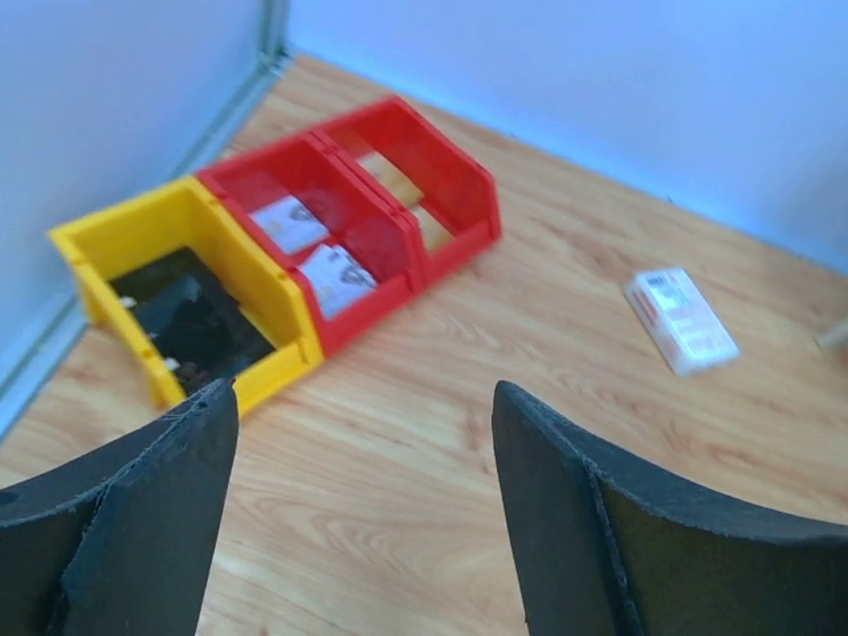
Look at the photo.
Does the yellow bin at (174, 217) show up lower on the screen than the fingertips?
no
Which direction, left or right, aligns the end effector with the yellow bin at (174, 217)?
left
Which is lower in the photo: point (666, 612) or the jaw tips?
point (666, 612)
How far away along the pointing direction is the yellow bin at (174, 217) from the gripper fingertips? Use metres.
0.280m
